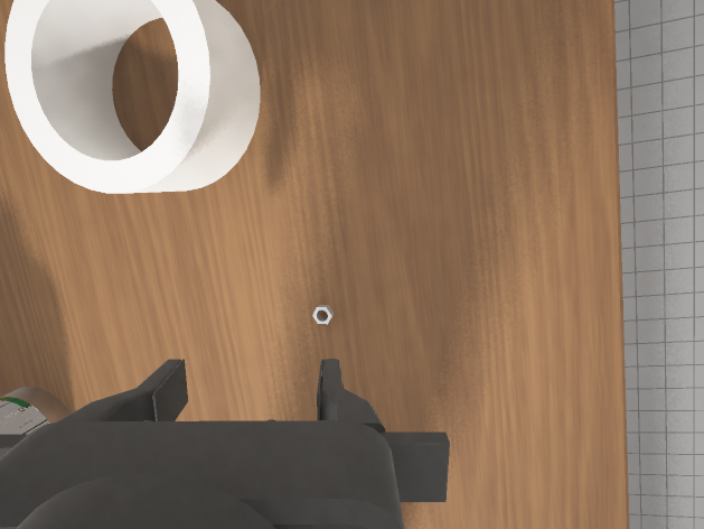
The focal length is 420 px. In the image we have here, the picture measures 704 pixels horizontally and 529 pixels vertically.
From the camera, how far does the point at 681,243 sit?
0.762m

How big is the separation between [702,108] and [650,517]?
80.7cm

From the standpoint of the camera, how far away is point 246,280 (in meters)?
0.242

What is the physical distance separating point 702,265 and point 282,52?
87.4 centimetres

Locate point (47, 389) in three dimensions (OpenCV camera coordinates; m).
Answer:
(-0.214, 0.088, 0.293)

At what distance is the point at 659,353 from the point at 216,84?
3.074 ft

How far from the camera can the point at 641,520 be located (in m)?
0.875

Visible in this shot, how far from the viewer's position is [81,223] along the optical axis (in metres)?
0.260

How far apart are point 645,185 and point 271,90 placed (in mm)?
788

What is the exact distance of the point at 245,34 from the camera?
0.215 metres

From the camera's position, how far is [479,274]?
0.211m

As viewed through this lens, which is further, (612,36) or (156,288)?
(156,288)

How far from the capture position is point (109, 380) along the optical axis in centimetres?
27.9

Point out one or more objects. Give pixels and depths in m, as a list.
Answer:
- nut [319,317]: 0.233 m

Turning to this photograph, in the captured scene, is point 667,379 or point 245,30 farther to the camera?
point 667,379

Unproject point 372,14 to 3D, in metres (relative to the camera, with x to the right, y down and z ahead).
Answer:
(0.010, -0.119, 0.199)

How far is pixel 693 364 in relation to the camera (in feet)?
2.612

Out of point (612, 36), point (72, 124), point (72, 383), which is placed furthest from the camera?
point (72, 383)
